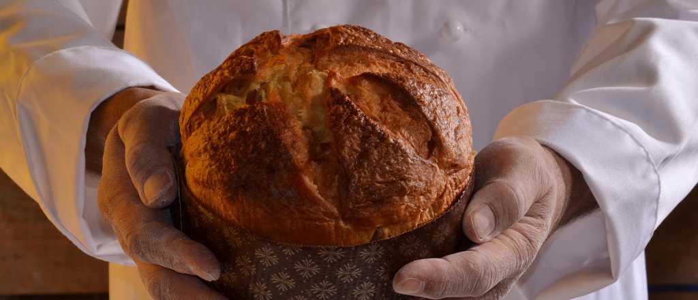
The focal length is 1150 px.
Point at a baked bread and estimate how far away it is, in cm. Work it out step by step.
Location: (326, 138)
Edge pixels: (181, 138), (470, 140)
Size in pixels = sqrt((470 - 181)^2 + (140 - 138)^2) = 289 px
True size ≈ 16.2 cm
Depth = focal length * true size / size in pixels = 1150 * 16.2 / 289 = 64.5 cm
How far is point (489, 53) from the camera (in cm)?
89.0
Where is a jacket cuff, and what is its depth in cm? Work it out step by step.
Location: (66, 129)
Edge pixels: (68, 236), (77, 48)
Size in pixels = sqrt((77 - 68)^2 + (236 - 48)^2) = 188 px
True size ≈ 13.4 cm
Depth = focal length * true size / size in pixels = 1150 * 13.4 / 188 = 82.0 cm
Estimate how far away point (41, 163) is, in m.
0.84
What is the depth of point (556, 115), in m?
0.78
